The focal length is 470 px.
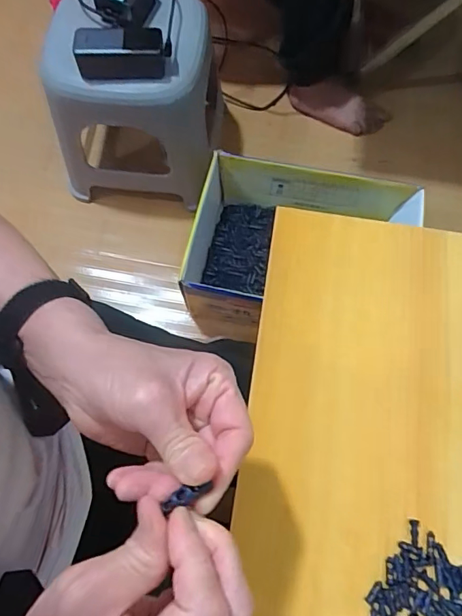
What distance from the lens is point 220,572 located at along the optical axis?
19.9cm

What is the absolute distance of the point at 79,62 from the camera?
2.359ft

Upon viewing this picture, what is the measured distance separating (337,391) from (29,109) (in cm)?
195.2

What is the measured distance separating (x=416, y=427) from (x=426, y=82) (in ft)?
3.513

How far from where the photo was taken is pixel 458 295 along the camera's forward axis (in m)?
0.421

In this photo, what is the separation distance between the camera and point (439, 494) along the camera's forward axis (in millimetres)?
364

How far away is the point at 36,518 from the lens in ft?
1.025

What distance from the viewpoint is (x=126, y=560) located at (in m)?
0.203

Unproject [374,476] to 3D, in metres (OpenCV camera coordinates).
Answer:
(0.110, 0.129, 0.365)

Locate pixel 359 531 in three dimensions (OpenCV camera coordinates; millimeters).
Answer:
(94, 164, 352)

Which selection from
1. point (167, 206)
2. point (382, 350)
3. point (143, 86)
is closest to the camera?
point (382, 350)

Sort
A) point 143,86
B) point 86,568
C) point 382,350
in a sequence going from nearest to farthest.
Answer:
point 86,568, point 382,350, point 143,86

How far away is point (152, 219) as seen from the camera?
1015 mm

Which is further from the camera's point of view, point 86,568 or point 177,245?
point 177,245

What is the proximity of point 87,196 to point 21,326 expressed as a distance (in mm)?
781

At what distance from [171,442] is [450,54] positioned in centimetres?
127.0

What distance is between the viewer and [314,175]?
0.856 metres

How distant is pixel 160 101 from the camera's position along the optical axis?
0.761 metres

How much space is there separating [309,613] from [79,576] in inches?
8.22

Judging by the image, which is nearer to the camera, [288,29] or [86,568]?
[86,568]

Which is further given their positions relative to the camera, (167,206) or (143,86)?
(167,206)

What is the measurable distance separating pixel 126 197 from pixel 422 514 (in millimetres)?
844

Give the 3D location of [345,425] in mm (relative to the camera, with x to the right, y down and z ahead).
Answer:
(92, 94, 382)
